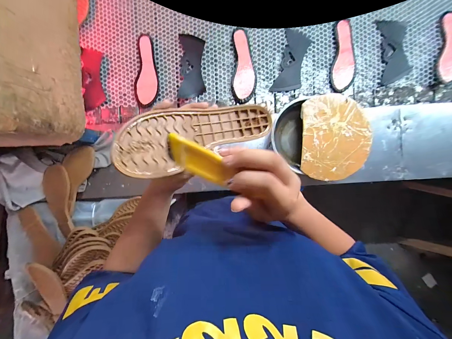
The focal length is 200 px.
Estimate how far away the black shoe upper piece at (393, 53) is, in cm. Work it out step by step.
Edges: (390, 20), (394, 82)
True size ≈ 20.9 cm
Apparent size = sqrt((394 - 390)^2 + (82 - 20)^2) = 62 px
Depth = focal length * true size / apparent size = 200 * 20.9 / 62 = 67.4 cm
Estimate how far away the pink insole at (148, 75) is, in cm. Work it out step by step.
Edges: (145, 34), (145, 107)
True size ≈ 24.7 cm
Apparent size = 107 - 34 = 73 px
Depth = focal length * true size / apparent size = 200 * 24.7 / 73 = 67.7 cm
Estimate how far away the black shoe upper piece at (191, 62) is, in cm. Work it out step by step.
Edges: (192, 35), (190, 98)
True size ≈ 21.3 cm
Apparent size = sqrt((192 - 190)^2 + (98 - 35)^2) = 63 px
Depth = focal length * true size / apparent size = 200 * 21.3 / 63 = 67.6 cm
